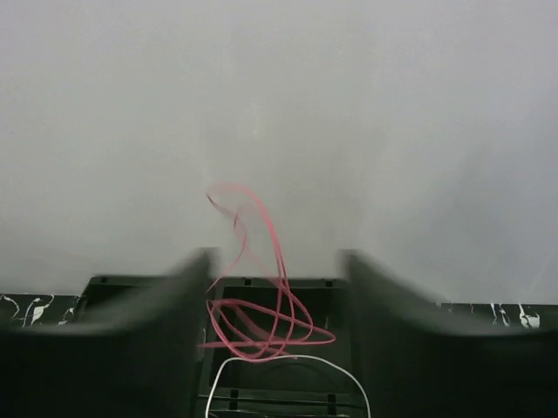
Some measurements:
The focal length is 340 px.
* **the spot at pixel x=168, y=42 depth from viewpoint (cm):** 22
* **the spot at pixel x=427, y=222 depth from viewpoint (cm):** 32
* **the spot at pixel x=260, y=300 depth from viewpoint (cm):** 39
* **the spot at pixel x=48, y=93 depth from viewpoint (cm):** 24
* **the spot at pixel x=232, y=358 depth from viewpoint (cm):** 35
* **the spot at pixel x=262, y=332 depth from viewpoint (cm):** 38
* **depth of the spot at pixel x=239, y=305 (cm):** 39
